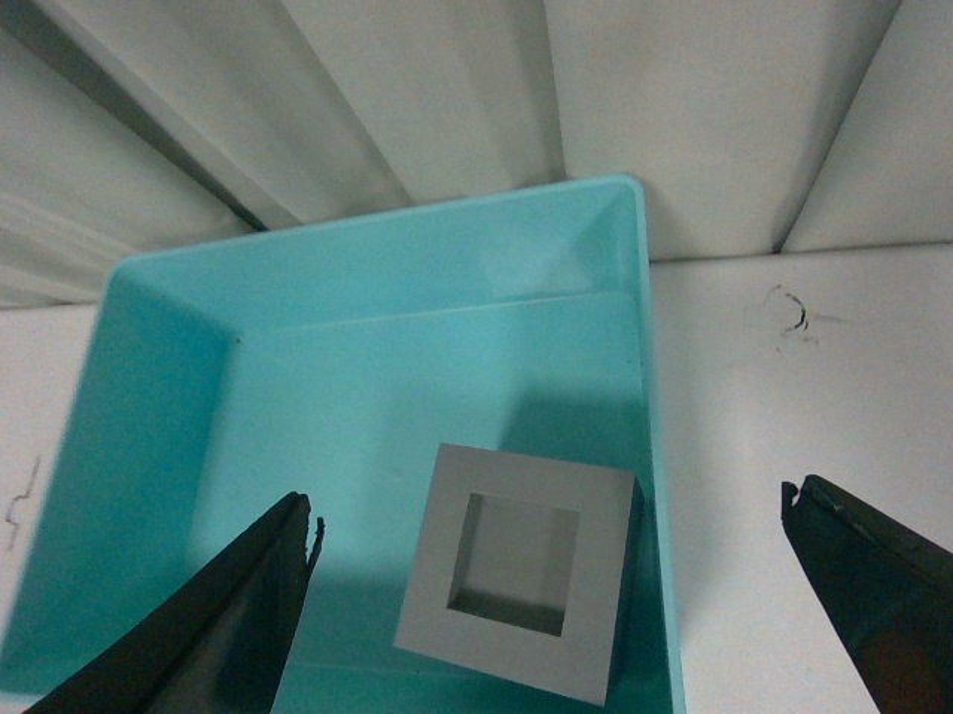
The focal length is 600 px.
> One statement says the box at (308, 360) is right of the image centre; another says it is left. Which should be rejected, the first or the second?
the first
> Which half, bottom or top, does the box at (308, 360) occupy after the frame is given a three-quarter turn clockwise?
bottom
